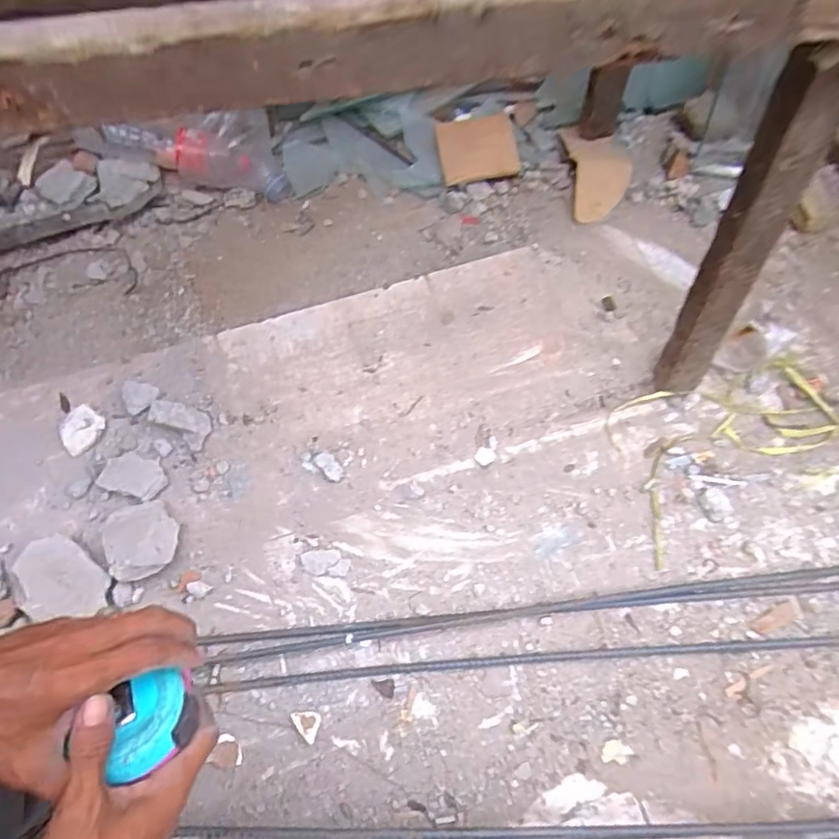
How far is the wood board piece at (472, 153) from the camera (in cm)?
117.0
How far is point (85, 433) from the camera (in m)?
0.999
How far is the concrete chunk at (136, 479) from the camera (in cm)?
96.6
